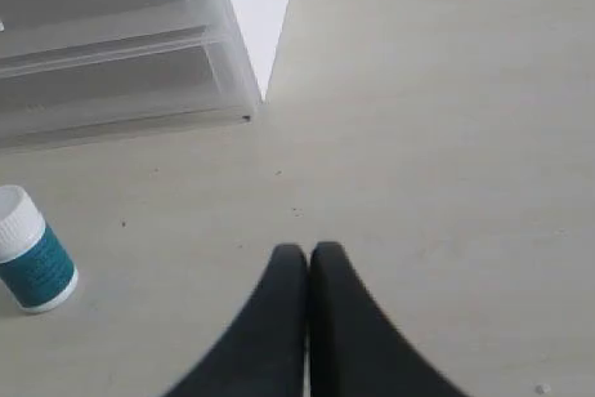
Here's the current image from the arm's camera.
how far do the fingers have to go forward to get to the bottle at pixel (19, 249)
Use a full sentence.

Depth-wise, along the approach, the bottle at pixel (19, 249) lies in front of the fingers by 7.9 in.

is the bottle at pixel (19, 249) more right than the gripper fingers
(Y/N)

N

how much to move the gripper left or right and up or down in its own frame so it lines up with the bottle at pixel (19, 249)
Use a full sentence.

The in-plane displacement from the gripper axis to the bottle at pixel (19, 249) amounts to 6.1 in to the left and 4.5 in down.

